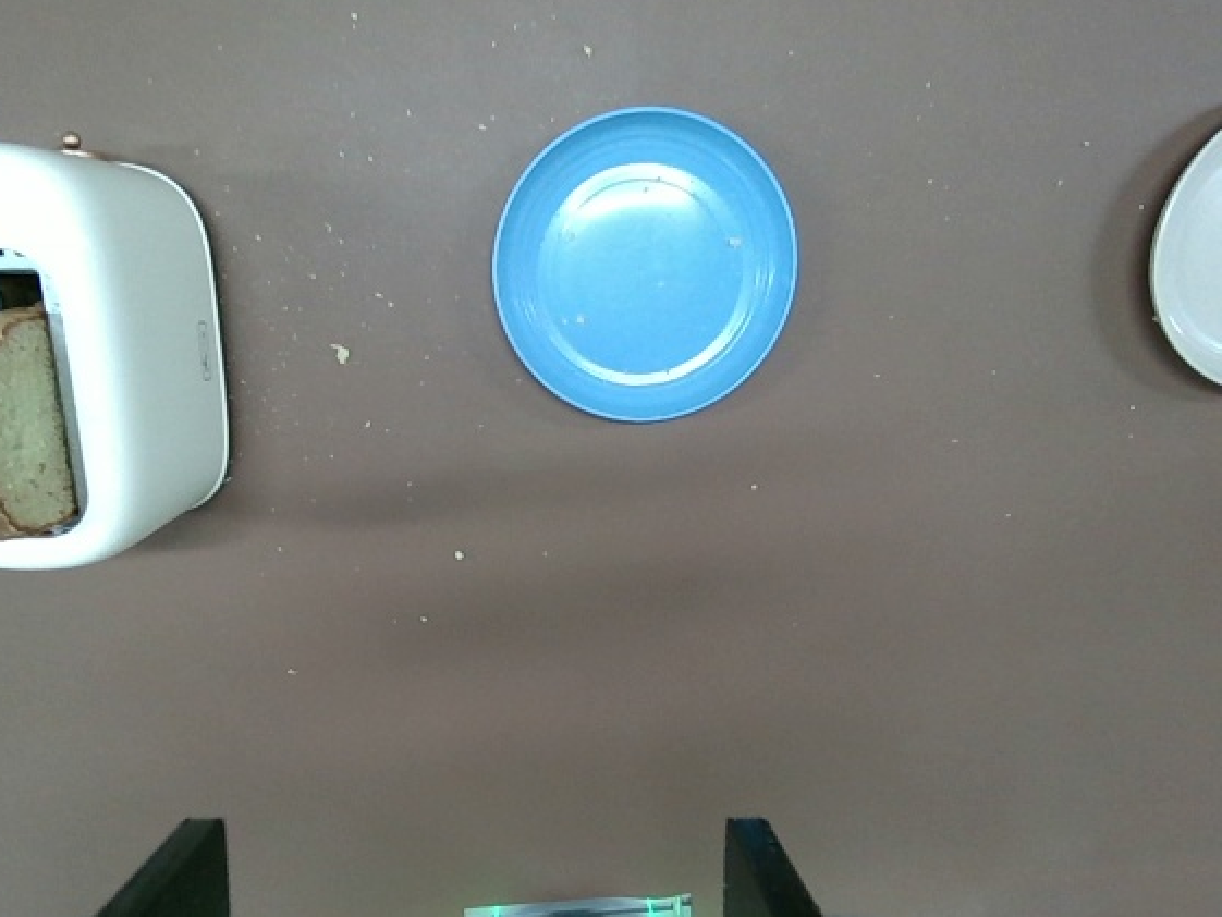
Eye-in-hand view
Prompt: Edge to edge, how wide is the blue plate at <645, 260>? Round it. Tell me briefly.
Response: Somewhere near 20 cm.

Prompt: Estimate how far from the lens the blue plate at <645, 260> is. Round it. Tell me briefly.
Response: Approximately 56 cm.

